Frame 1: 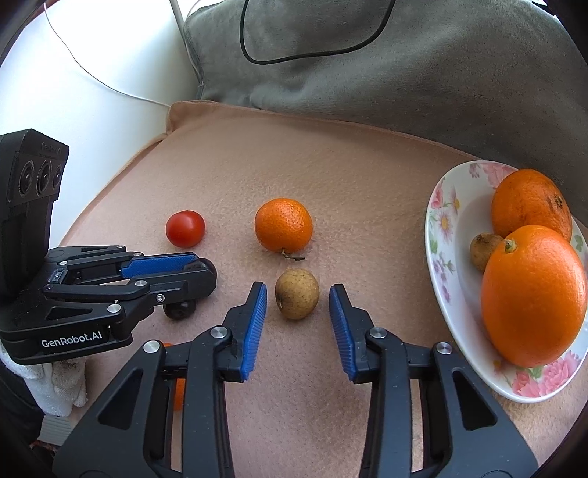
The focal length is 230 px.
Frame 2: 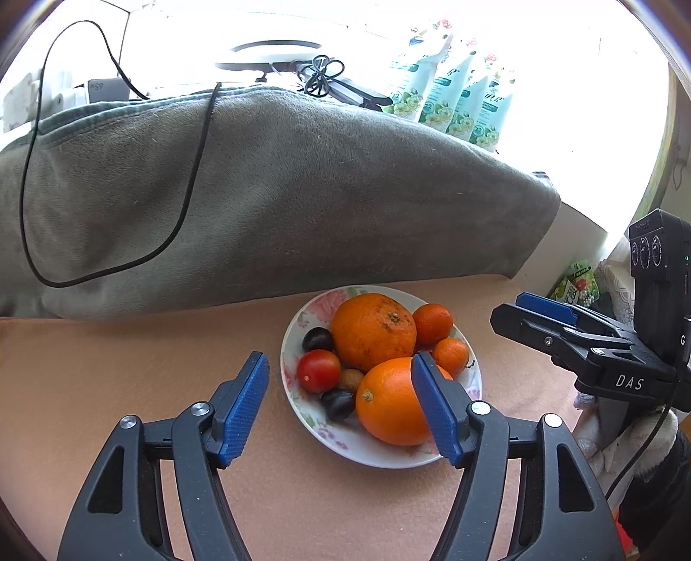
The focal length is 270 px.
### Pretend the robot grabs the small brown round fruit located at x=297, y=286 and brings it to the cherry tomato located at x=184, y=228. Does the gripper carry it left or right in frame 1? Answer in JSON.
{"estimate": "left"}

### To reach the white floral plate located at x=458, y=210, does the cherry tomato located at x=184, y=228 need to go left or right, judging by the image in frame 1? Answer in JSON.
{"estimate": "right"}

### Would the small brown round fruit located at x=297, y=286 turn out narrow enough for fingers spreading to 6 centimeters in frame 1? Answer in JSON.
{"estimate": true}

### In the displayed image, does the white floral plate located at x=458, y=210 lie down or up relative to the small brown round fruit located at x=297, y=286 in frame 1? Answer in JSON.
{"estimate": "up"}

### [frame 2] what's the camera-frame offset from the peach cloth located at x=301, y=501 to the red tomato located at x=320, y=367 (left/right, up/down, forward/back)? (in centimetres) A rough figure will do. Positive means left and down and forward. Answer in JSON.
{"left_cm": -1, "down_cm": -9, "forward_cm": 4}

